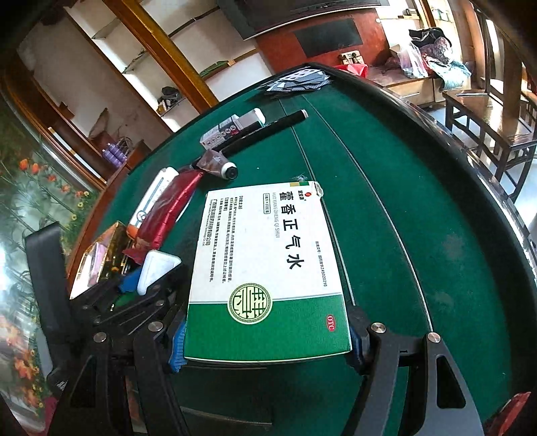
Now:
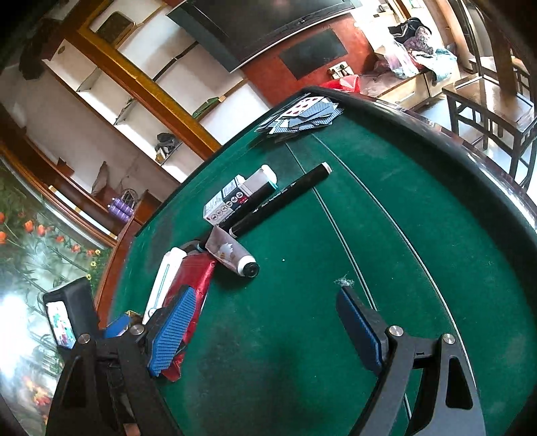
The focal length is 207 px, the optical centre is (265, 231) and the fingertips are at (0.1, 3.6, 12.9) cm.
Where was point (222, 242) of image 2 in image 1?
[212, 158]
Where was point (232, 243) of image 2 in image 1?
[220, 157]
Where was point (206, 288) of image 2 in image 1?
[191, 191]
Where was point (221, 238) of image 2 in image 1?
[211, 156]
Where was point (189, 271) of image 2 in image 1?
[179, 183]
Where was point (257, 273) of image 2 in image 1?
[235, 176]
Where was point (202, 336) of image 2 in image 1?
[181, 229]
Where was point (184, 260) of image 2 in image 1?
[175, 177]
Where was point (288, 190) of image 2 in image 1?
[271, 125]
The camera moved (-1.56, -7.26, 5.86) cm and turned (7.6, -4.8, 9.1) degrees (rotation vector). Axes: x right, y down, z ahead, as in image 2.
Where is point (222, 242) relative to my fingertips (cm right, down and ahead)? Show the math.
Same point in image 1: (212, 158)
Lens distortion: too large to triangulate
Depth ≈ 25.2 cm
Right of the camera = (x − centre x) × depth / focal length = (222 − 265) × 25.2 / 207 = -5.2 cm
Down from the camera = (y − centre y) × depth / focal length = (242 − 231) × 25.2 / 207 = 1.3 cm
Offset = (right, down, depth) − fingertips = (-5.2, 1.3, 25.2) − (0.1, 3.6, 12.9) = (-5.3, -2.3, 12.3) cm
Would closing now pinch that exact spot? no
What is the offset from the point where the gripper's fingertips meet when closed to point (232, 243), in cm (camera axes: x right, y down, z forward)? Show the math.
Same point in image 1: (220, 157)
Lens distortion: too large to triangulate
Depth ≈ 23.4 cm
Right of the camera = (x − centre x) × depth / focal length = (232 − 265) × 23.4 / 207 = -3.7 cm
Down from the camera = (y − centre y) × depth / focal length = (243 − 231) × 23.4 / 207 = 1.4 cm
Offset = (right, down, depth) − fingertips = (-3.7, 1.4, 23.4) − (0.1, 3.6, 12.9) = (-3.8, -2.2, 10.5) cm
Would closing now pinch that exact spot? no
